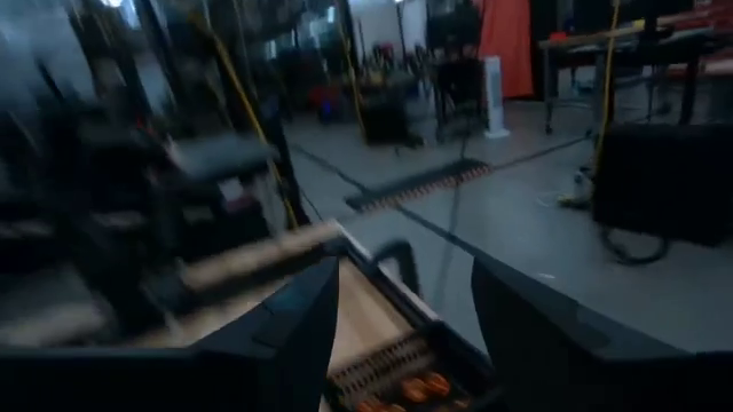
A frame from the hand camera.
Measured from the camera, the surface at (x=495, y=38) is 14 feet away.
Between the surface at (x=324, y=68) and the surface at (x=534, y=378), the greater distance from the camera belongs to the surface at (x=324, y=68).
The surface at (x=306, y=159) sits 13 feet from the camera.
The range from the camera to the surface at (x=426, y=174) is 10 feet.
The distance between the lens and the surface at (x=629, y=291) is 5 feet.
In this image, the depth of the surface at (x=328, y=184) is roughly 11 feet.
